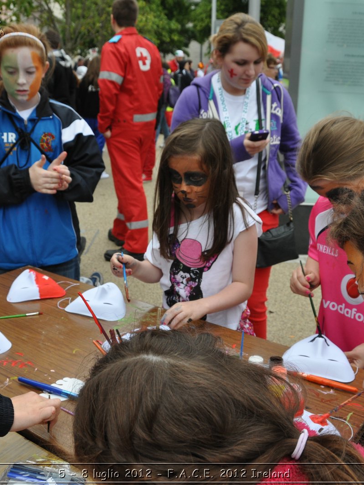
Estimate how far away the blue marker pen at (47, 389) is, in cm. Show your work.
Edge pixels: (17, 378), (76, 397)
Actual size across the line of sight ~ 19.2 cm
Size in pixels = sqrt((76 - 17)**2 + (397 - 378)**2) = 62 px
Focal length ~ 520 px
Depth = focal length * actual size / size in pixels = 520 * 19.2 / 62 = 161.0 cm
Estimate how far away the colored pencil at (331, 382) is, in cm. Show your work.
Edge pixels: (297, 374), (358, 390)
Actual size across the line of sight ~ 19.7 cm
Size in pixels = sqrt((358 - 297)**2 + (390 - 374)**2) = 63 px
Depth = focal length * actual size / size in pixels = 520 * 19.7 / 63 = 162.6 cm
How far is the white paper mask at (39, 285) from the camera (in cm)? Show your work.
Edge pixels: (6, 299), (65, 291)
Actual size across the line of sight ~ 25.4 cm
Size in pixels = sqrt((65 - 6)**2 + (299 - 291)**2) = 60 px
Depth = focal length * actual size / size in pixels = 520 * 25.4 / 60 = 220.1 cm
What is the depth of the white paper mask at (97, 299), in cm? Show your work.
Edge pixels: (65, 310), (120, 290)
Actual size across the line of sight ~ 23.5 cm
Size in pixels = sqrt((120 - 65)**2 + (310 - 290)**2) = 59 px
Depth = focal length * actual size / size in pixels = 520 * 23.5 / 59 = 207.1 cm
